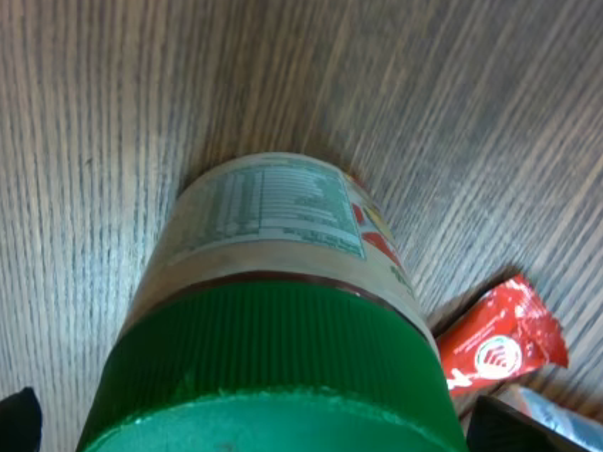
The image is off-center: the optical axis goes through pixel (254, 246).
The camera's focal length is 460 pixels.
<question>where's the green ribbed lid relative to the fingertips? xyz in cm, axes x right, y down, z forward</question>
<answer>(0.3, -1.5, -3.5)</answer>
<question>How would the fingertips need to move, in cm along the camera axes x right, y down, z forward, to reach the beige label? Give x, y, z.</question>
<answer>(0.5, -4.2, 0.0)</answer>
